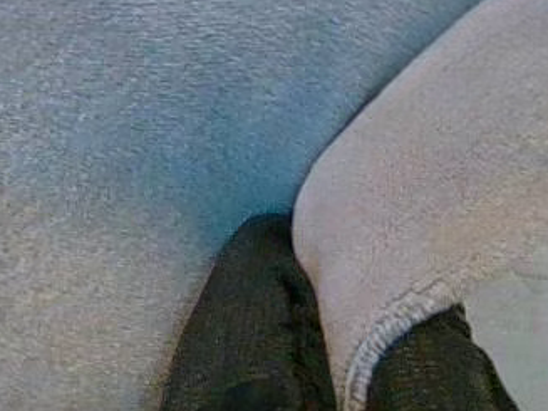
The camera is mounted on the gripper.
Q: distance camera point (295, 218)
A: 9.0 cm.
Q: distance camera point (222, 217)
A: 9.3 cm.
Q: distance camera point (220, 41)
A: 9.0 cm.
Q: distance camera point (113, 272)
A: 8.4 cm.
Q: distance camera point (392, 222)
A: 7.8 cm.
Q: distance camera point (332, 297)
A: 7.4 cm.
